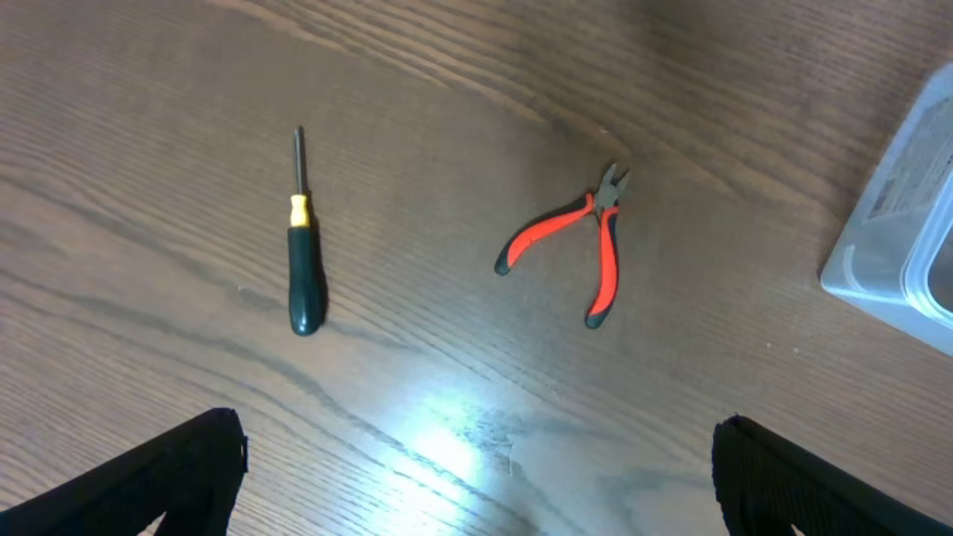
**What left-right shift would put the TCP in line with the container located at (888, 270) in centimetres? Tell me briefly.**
For the container located at (888, 270): 21.1cm right.

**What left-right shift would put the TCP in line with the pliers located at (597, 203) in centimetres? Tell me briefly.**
For the pliers located at (597, 203): 8.0cm right.

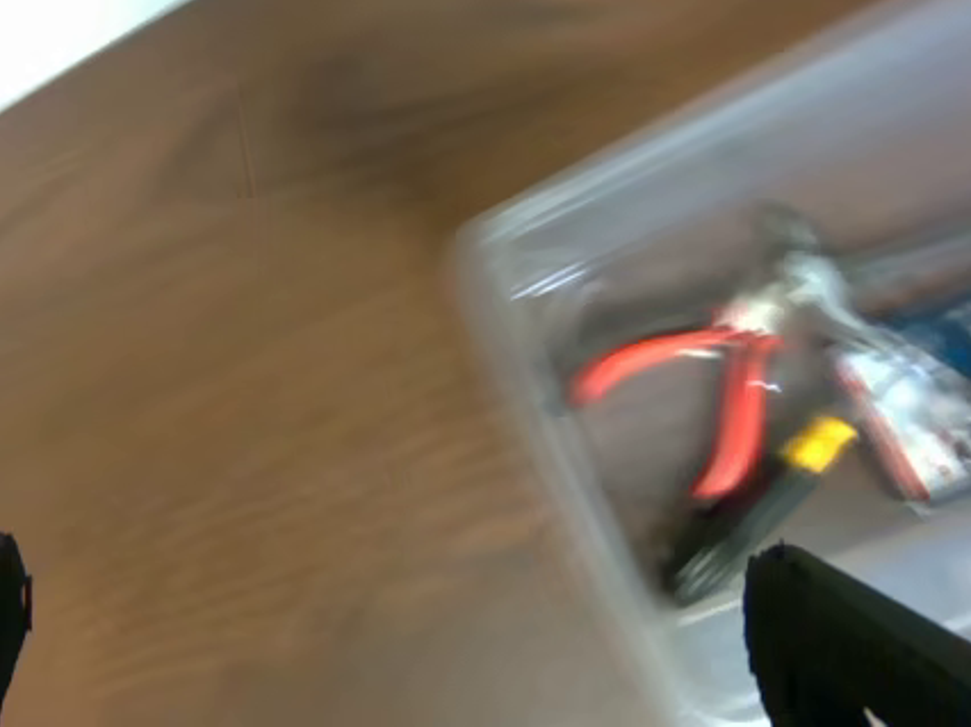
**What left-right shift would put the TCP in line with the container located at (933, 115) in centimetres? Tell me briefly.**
For the container located at (933, 115): 24.9cm right.

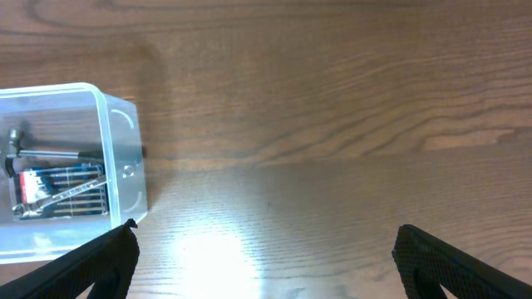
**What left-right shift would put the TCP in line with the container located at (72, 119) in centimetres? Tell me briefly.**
For the container located at (72, 119): 27.3cm left.

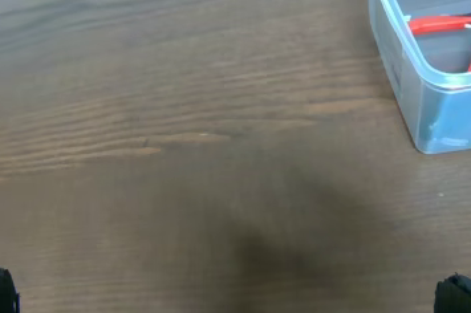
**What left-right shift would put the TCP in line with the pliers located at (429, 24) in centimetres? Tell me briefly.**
For the pliers located at (429, 24): 17.1cm right.

